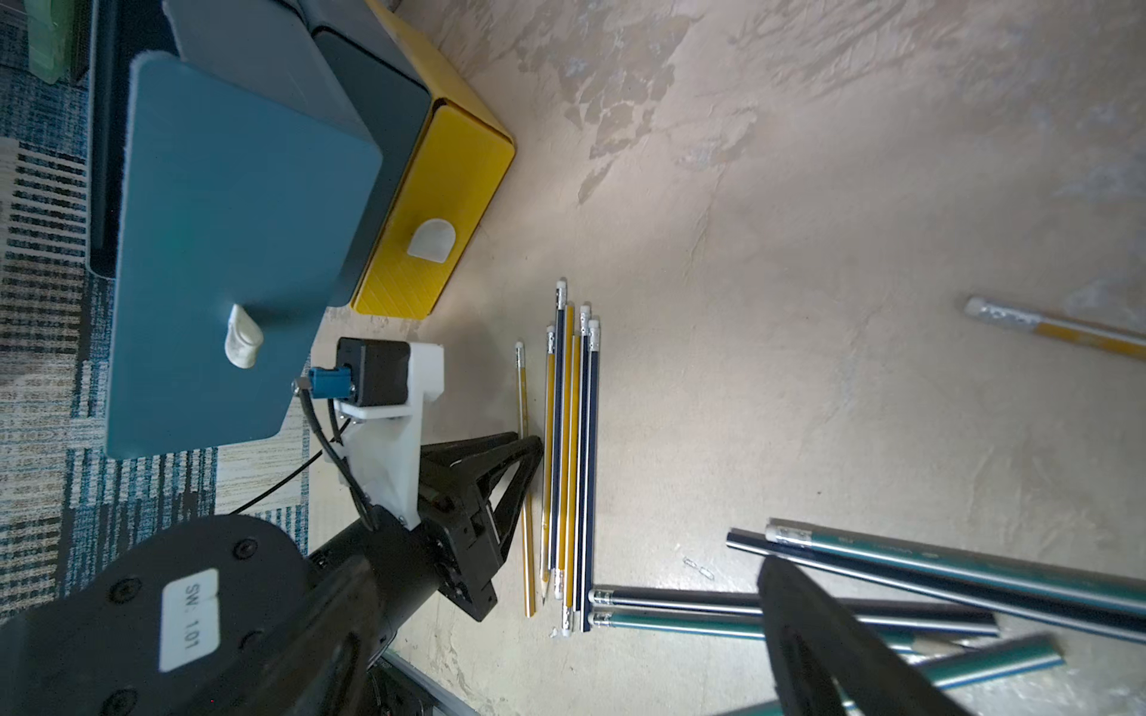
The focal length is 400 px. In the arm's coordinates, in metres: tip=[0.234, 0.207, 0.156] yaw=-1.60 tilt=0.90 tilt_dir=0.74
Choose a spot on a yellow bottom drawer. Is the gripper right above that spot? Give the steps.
Yellow bottom drawer: at (433, 204)
Where the gripper would land: (757, 496)
Offset right in the image ≈ -0.214 m
Offset up in the image ≈ 0.189 m
Image right, in the arm's axes = (cos(yaw), sin(yaw)) = (cos(-1.60), sin(-1.60)) = (-0.029, -1.000)
Image up, in the arm's axes = (-sin(yaw), cos(yaw)) = (1.000, -0.029)
Move = offset right * image right + offset up * image up = -0.214 * (-0.029, -1.000) + 0.189 * (1.000, -0.029) = (0.195, 0.209) m
Goal = tip + move = (0.234, 0.207) + (0.195, 0.209) = (0.429, 0.416) m
Length of the move = sqrt(0.195^2 + 0.209^2) = 0.286 m
Lined up (within 0.02 m)? 0.286 >= 0.02, so no
